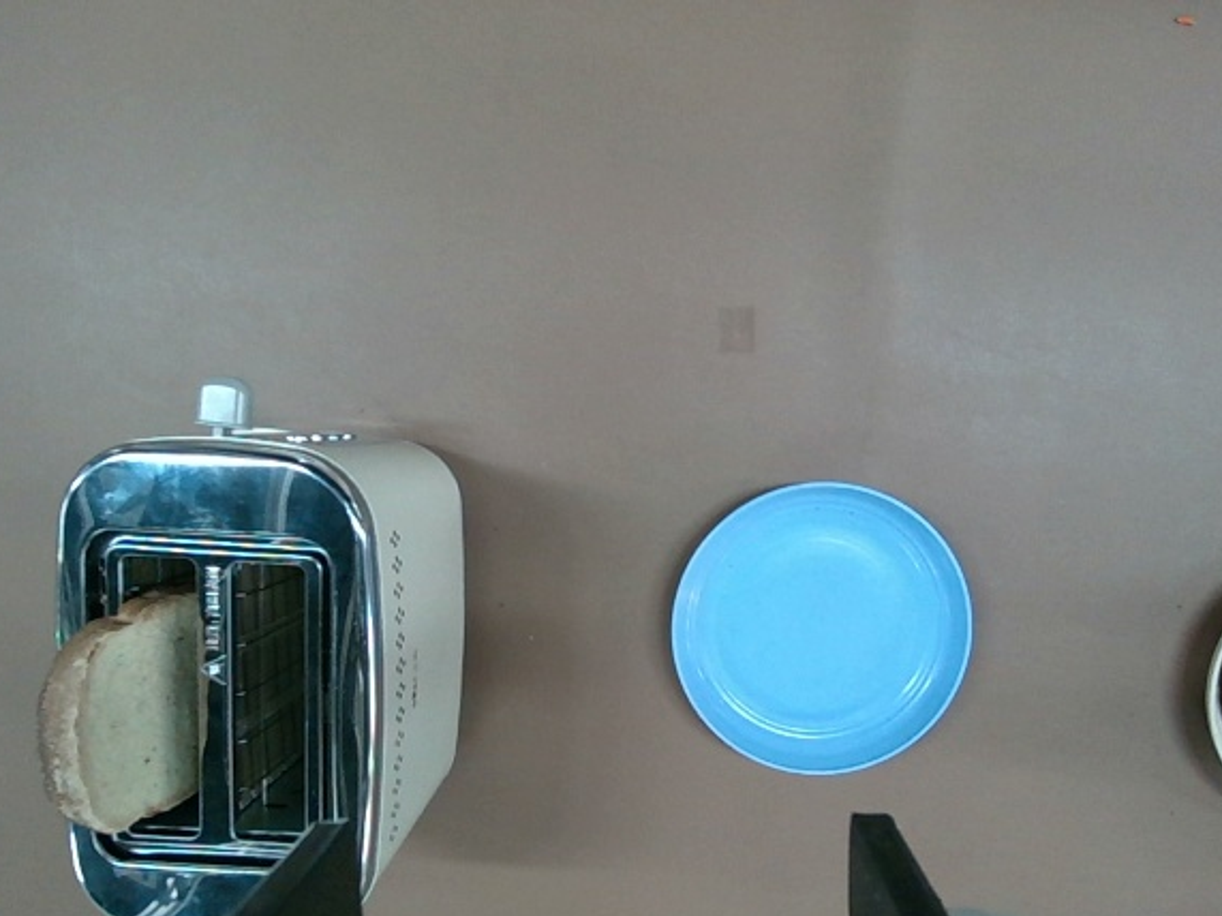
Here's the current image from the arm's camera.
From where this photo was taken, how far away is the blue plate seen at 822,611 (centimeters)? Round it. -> 56cm
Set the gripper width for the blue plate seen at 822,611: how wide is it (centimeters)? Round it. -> 20cm
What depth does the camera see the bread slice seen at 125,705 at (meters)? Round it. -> 0.37m
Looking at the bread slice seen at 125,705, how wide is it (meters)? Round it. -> 0.08m
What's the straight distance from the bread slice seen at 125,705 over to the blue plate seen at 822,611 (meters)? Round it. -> 0.40m
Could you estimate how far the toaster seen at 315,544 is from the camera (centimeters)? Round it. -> 38cm
